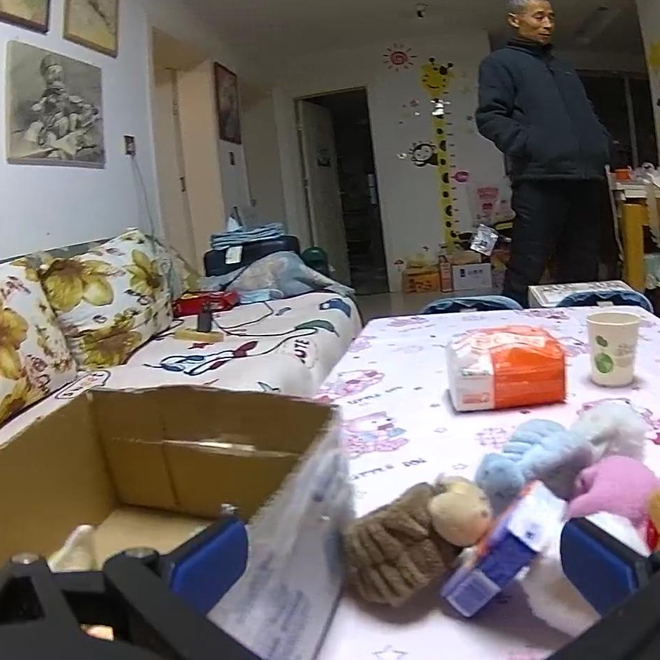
**Suppose someone stood far beyond both objects, looking straight back toward the camera. Which would be nearer to them, the brown furry toy or the paper cup?
Options: the paper cup | the brown furry toy**
the paper cup

**After img = np.fliplr(img), which side of the paper cup is the brown furry toy on, right or left?
Options: left | right**
right

**Measuring in pixels up from the bottom edge of the photo, is the brown furry toy at a lesser height than the paper cup?
Options: no | yes**
yes

**Suppose a depth sensor's output is colored so far things are bright and near things are dark. Which of the man or the paper cup shows up brighter?
Options: the man | the paper cup**
the man

**An instruction says 'move ___ from the paper cup to reach the orange tissue pack' in the camera's view. Which word would make it wrong, right or left?
Options: left | right**
right

**Which of the man or the orange tissue pack would a ball rolled straight from the camera at constant speed hit first, if aimed at each in turn?
Options: the orange tissue pack | the man**
the orange tissue pack

